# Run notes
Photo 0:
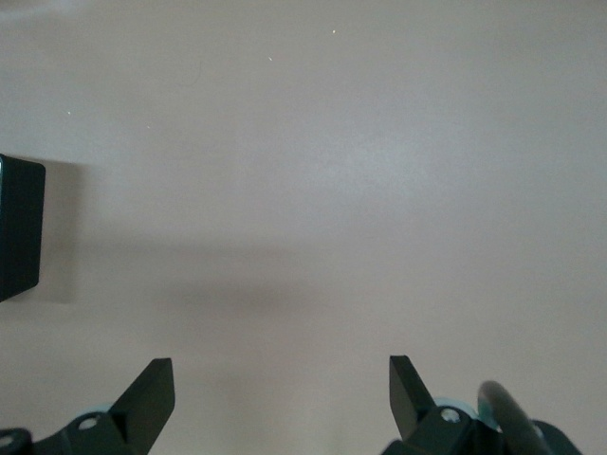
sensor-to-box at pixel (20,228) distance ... 59.5 centimetres
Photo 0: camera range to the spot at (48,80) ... 63.4 centimetres
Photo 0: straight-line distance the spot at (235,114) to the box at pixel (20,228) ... 39.9 centimetres
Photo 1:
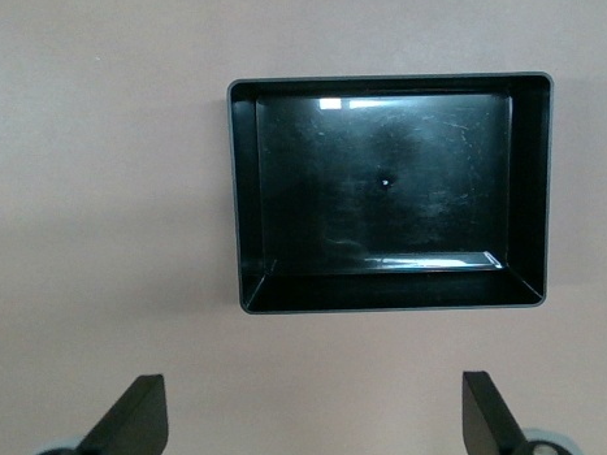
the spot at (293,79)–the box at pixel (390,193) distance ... 19.0 centimetres
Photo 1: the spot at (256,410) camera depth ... 68.0 centimetres
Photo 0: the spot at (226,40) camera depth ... 61.9 centimetres
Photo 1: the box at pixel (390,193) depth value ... 60.5 centimetres
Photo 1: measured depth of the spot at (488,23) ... 55.1 centimetres
